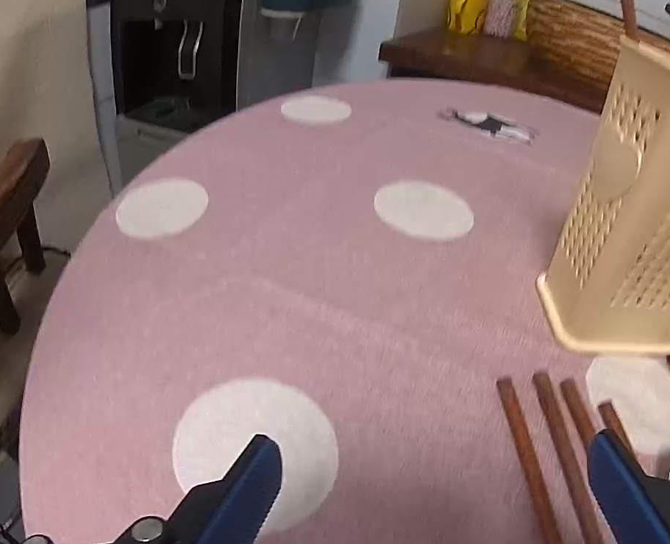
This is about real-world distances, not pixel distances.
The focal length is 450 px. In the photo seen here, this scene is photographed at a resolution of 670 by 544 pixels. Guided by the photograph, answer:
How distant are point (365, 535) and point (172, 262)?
183mm

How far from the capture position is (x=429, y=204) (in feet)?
1.016

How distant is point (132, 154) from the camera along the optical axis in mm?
849

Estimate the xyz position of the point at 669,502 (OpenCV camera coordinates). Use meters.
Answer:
(0.061, 0.043, 0.059)

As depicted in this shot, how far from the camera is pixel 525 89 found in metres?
0.632

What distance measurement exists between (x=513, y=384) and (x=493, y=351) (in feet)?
0.070

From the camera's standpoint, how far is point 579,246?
20.6 cm

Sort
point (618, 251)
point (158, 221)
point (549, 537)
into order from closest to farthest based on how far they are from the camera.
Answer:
point (549, 537) → point (618, 251) → point (158, 221)

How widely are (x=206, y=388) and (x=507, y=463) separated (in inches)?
5.32

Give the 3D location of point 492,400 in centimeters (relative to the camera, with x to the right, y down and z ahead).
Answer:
(7.1, 5.9, 19.1)

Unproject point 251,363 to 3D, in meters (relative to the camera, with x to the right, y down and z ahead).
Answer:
(-0.040, 0.041, 0.204)

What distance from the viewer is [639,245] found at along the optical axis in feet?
0.539

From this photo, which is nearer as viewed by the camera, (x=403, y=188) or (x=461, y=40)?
(x=403, y=188)

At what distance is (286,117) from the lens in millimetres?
416

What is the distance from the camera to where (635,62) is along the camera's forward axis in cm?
14.7

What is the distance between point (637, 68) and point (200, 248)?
0.248 m

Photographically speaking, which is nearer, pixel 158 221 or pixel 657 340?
pixel 657 340

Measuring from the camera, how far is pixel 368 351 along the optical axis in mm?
212

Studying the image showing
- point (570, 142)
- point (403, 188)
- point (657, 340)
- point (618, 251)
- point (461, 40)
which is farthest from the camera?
point (461, 40)

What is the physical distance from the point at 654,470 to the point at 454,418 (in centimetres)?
10.3

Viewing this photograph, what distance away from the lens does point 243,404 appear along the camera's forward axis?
0.187 meters

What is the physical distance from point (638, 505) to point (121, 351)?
21.9 cm

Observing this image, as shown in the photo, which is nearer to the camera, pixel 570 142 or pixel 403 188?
pixel 403 188
